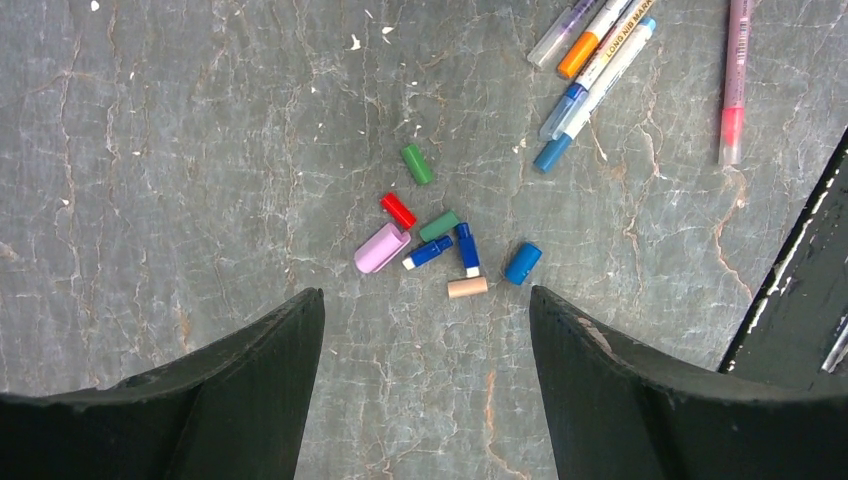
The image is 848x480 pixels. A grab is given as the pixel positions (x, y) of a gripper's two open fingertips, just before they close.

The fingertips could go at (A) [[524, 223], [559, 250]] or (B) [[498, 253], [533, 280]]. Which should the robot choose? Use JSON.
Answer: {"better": "B", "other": "slips"}

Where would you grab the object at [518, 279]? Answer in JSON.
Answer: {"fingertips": [[501, 247], [540, 274]]}

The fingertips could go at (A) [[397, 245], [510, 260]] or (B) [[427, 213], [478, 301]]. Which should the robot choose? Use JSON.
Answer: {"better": "B", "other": "blocked"}

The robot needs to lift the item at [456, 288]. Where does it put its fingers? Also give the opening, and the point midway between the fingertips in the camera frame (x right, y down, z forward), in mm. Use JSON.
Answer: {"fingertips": [[446, 196], [460, 306]], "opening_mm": 88, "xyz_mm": [18, 9, 336]}

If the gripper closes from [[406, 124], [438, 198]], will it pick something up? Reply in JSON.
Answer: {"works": true}

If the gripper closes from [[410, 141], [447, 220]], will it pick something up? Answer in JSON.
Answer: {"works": false, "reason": "blocked"}

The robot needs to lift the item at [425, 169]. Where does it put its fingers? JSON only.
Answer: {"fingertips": [[391, 131], [439, 201]]}

